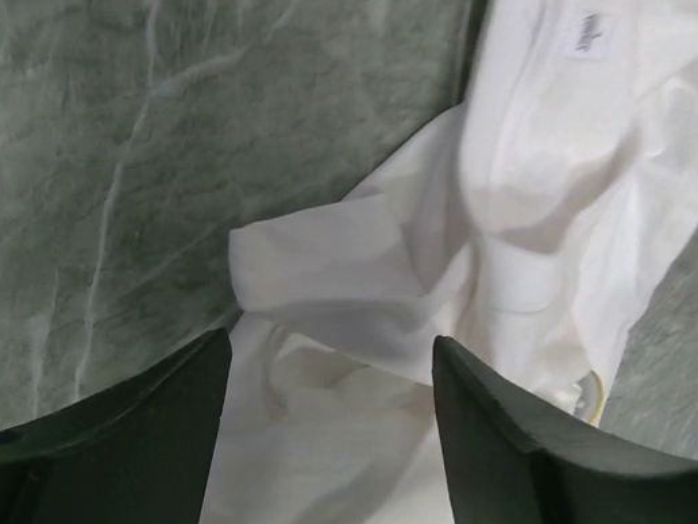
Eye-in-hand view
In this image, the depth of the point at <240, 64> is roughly 6.1in.
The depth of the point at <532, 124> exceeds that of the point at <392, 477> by 1.0in.
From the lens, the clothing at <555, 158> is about 7.9in away.
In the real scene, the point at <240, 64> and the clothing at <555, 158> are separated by 4.7in, point to point.
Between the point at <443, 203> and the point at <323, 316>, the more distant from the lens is the point at <443, 203>.
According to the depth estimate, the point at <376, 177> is 7.5in from the camera.
